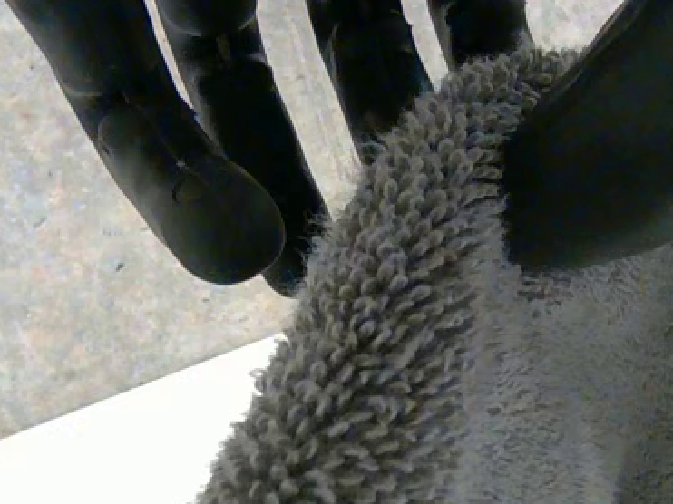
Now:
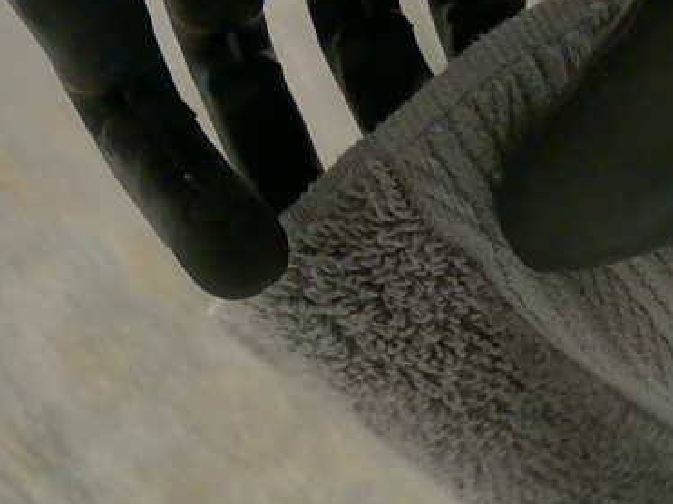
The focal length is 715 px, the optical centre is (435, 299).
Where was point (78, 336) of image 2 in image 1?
out of view
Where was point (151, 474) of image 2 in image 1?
out of view
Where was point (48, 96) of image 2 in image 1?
out of view
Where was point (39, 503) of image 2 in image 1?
out of view
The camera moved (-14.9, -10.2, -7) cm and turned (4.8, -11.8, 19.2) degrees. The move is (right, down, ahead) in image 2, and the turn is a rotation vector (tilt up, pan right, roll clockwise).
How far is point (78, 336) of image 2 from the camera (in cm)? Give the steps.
Match in image 1: out of view, so can't triangulate
Depth by eye ≈ 59.5 cm
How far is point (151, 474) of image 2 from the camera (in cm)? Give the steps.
Match in image 1: out of view, so can't triangulate
Depth by eye ≈ 61.0 cm
